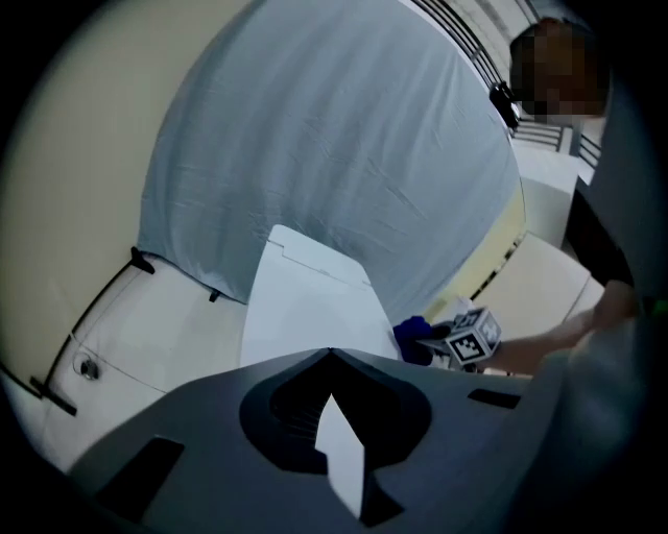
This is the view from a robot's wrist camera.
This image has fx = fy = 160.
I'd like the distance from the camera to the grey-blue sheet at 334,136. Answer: Looks like 50.6 centimetres.
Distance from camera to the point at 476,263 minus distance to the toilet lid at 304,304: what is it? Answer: 85.8 centimetres behind.
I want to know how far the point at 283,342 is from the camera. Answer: The point at 283,342 sits about 22.3 centimetres away.
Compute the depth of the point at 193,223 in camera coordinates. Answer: The depth is 56.8 centimetres.
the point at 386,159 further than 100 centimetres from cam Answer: No.
